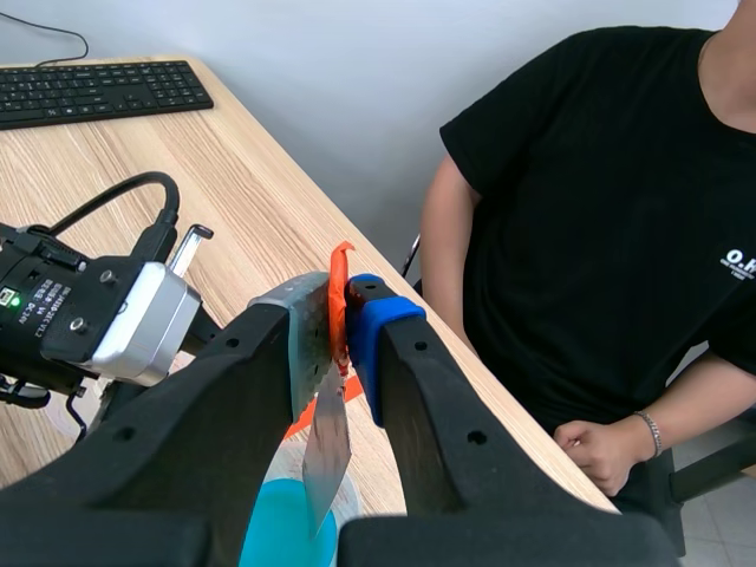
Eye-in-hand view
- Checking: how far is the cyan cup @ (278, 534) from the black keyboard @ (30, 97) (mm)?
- approx. 618 millimetres
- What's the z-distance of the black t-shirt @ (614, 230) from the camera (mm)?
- approx. 578 millimetres
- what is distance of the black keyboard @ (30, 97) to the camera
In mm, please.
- approx. 586 millimetres
